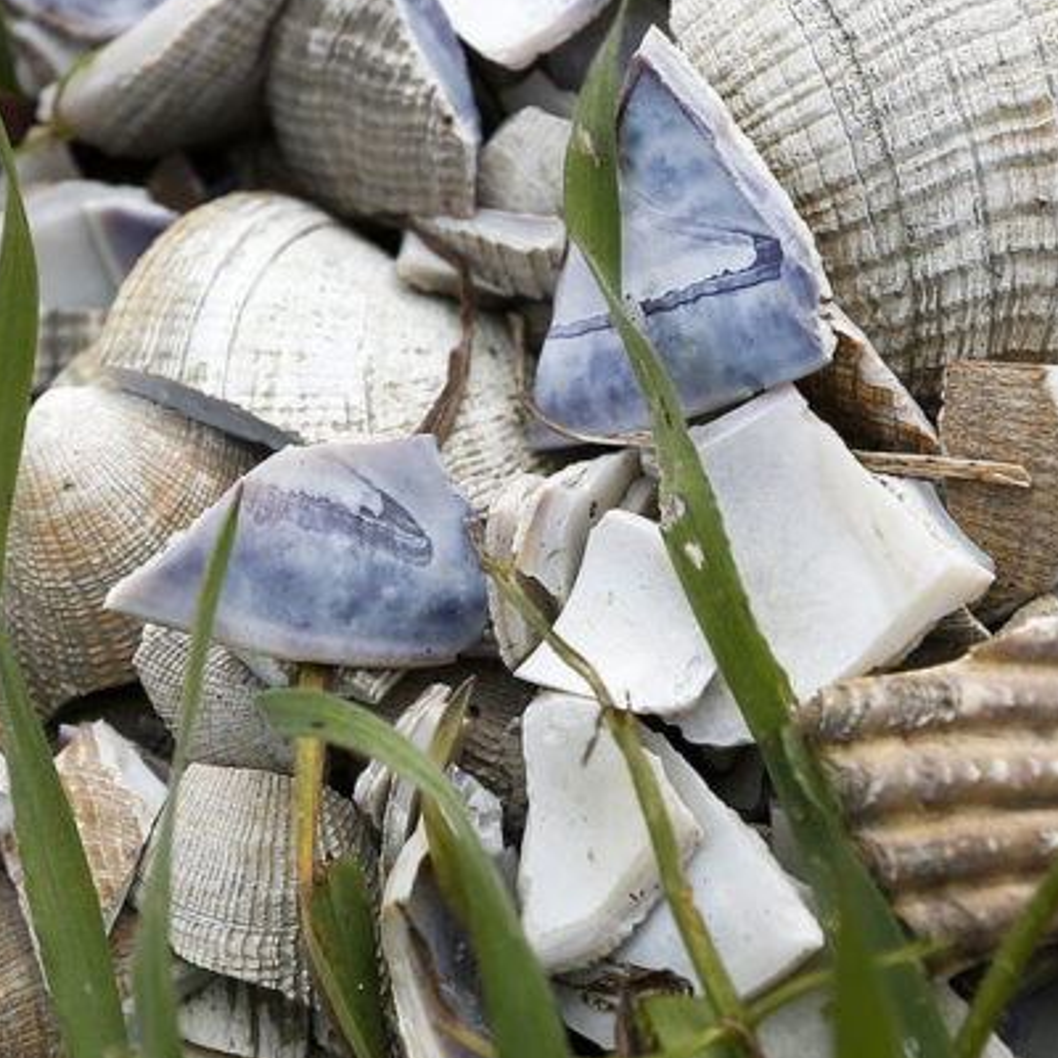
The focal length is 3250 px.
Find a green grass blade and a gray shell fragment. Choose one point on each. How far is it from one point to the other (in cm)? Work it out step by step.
Green grass blade: pixel (22, 733), depth ≈ 20.9 cm
Gray shell fragment: pixel (686, 268), depth ≈ 22.5 cm
Offset across the image ≈ 5.2 cm
Depth offset = 22.5 - 20.9 = 1.6 cm
Total distance = √(offset across the image² + depth offset²) = √(5.2² + 1.6²) = 5.4 cm
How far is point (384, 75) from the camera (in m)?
0.246
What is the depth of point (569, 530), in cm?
22.4
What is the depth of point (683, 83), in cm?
22.6
